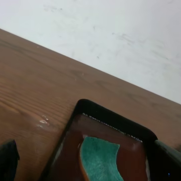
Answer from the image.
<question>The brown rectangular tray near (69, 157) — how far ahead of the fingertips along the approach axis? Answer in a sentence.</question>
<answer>The approach-axis offset between the TCP and the brown rectangular tray near (69, 157) is 12.4 cm.</answer>
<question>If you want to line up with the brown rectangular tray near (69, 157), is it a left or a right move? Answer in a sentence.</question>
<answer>Compared with the jaws, the brown rectangular tray near (69, 157) is off to the left.</answer>
